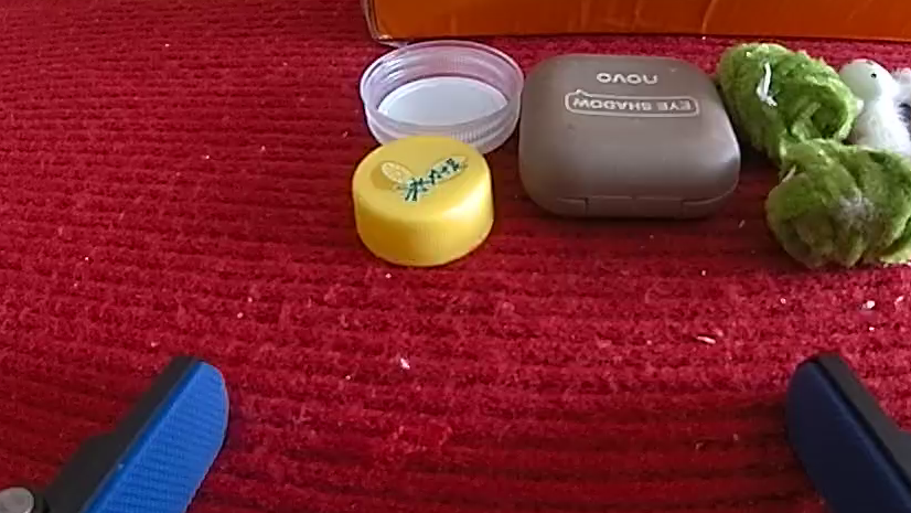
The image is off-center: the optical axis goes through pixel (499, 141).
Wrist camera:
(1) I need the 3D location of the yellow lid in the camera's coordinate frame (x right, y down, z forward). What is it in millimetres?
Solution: -17, 5, 136
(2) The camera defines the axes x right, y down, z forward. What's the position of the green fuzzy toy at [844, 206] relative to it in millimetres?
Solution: 67, 8, 121
